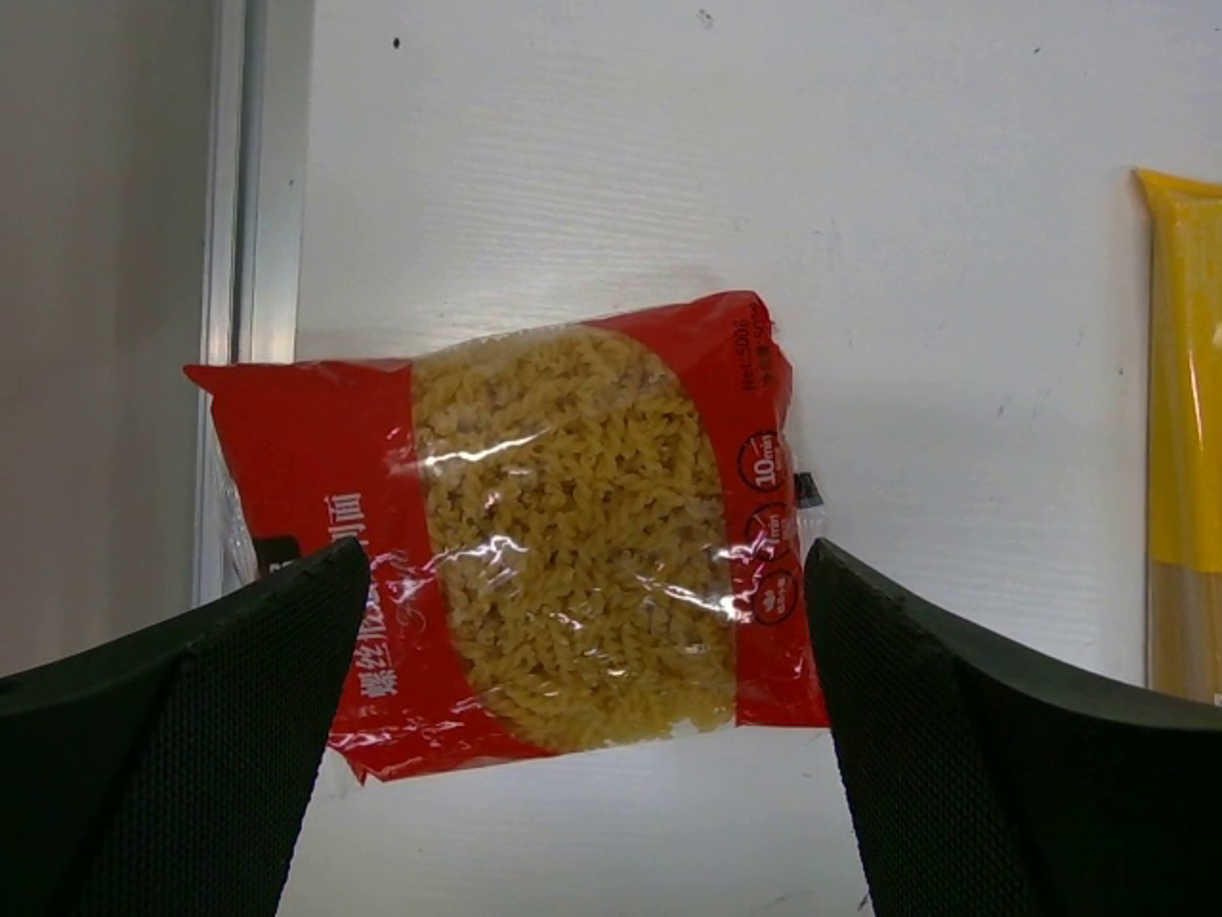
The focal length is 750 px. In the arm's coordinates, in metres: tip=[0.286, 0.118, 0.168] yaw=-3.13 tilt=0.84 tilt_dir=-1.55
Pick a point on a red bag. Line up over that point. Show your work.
Red bag: at (566, 497)
Going straight down, the gripper lands at: (599, 501)
Gap right in the picture ≈ -0.012 m
Gap up in the picture ≈ 0.001 m
Picture right, in the arm's axes = (cos(yaw), sin(yaw)) = (cos(-3.13), sin(-3.13)) = (-1.000, -0.012)
Picture up, in the arm's axes = (-sin(yaw), cos(yaw)) = (0.012, -1.000)
Move = gap right · picture right + gap up · picture up = -0.012 · (-1.000, -0.012) + 0.001 · (0.012, -1.000) = (0.012, -0.001) m
New position = tip + move = (0.286, 0.118) + (0.012, -0.001) = (0.298, 0.117) m
Distance to move = √(0.012² + (-0.001)²) = 0.012 m
Lined up before the move (within 0.02 m)? 0.012 < 0.02, so yes
